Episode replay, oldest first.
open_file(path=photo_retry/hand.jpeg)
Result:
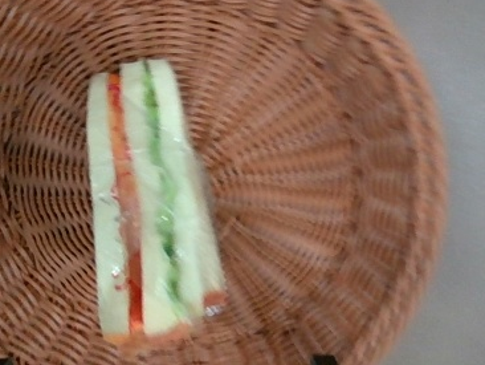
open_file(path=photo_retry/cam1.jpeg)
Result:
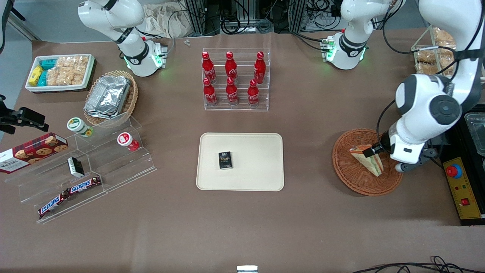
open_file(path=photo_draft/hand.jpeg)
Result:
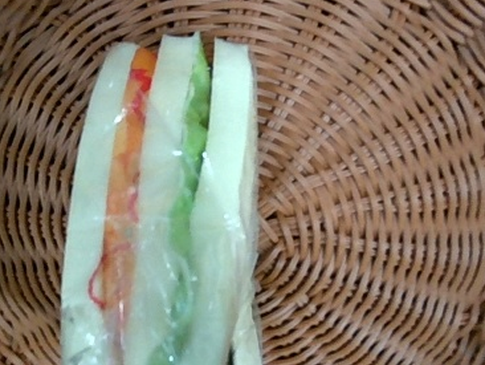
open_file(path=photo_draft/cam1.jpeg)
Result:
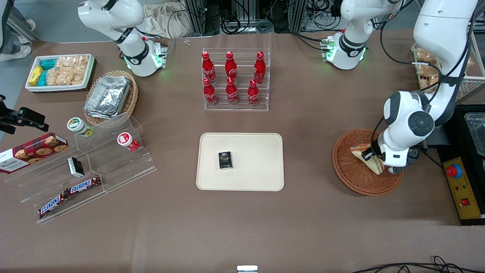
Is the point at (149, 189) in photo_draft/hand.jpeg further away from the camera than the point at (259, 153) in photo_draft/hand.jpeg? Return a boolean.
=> false
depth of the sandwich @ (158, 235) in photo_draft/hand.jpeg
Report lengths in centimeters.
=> 11.9 cm
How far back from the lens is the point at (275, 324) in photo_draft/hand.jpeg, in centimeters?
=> 21.6 cm
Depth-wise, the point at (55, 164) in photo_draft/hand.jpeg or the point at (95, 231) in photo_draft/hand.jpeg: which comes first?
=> the point at (95, 231) in photo_draft/hand.jpeg
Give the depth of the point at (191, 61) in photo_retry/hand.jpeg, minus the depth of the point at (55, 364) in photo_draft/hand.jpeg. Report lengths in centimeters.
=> 7.7 cm
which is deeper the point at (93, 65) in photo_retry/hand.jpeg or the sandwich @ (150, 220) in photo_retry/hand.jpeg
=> the point at (93, 65) in photo_retry/hand.jpeg
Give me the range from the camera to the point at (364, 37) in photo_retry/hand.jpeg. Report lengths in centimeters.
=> 25.3 cm
